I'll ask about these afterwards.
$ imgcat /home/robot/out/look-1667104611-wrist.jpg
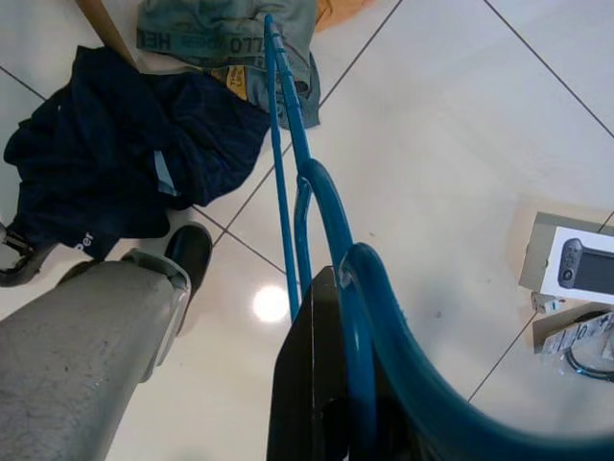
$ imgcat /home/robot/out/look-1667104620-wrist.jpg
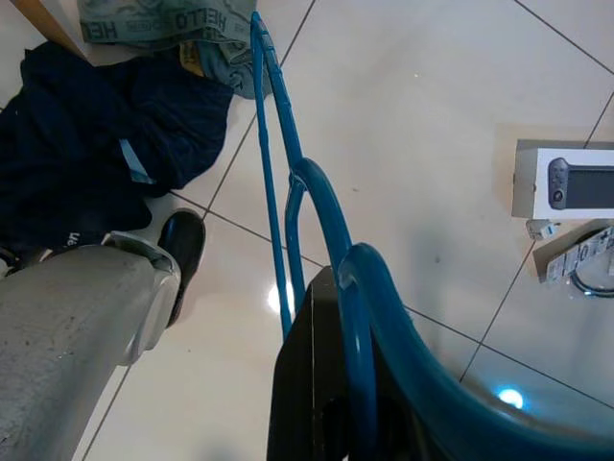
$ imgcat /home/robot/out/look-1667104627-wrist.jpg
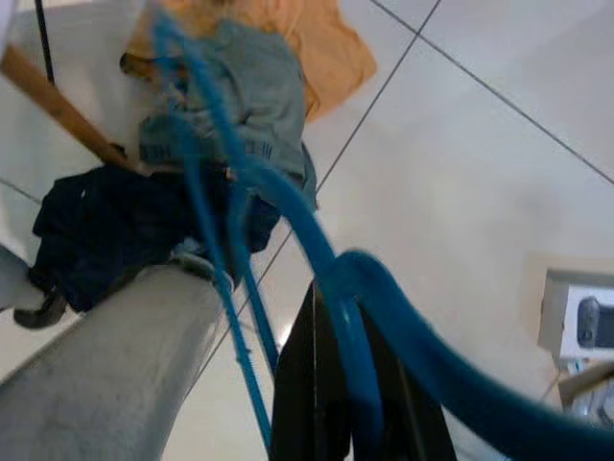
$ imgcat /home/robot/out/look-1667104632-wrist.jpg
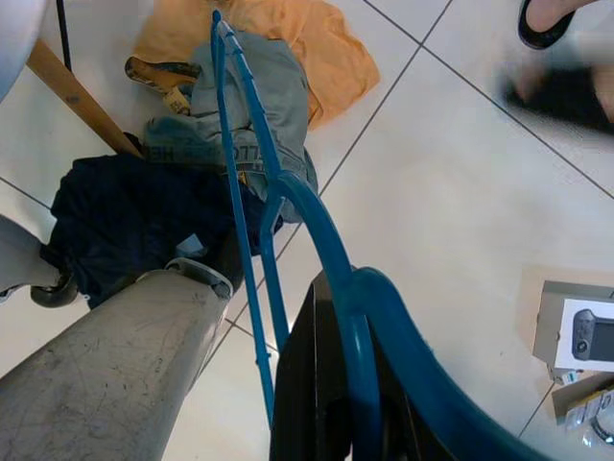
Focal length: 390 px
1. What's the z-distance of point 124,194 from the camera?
About 557mm.
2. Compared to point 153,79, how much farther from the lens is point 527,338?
That's about 136mm.
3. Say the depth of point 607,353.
It's roughly 690mm from the lens.
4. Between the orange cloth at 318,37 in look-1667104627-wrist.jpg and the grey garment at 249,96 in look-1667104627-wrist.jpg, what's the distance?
153mm
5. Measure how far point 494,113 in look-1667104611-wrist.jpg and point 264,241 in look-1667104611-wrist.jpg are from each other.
Roughly 465mm in a straight line.
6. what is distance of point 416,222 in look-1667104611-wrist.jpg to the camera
Somewhere near 693mm.
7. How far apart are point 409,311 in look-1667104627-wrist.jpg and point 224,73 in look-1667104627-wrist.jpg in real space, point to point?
Around 586mm, point to point.
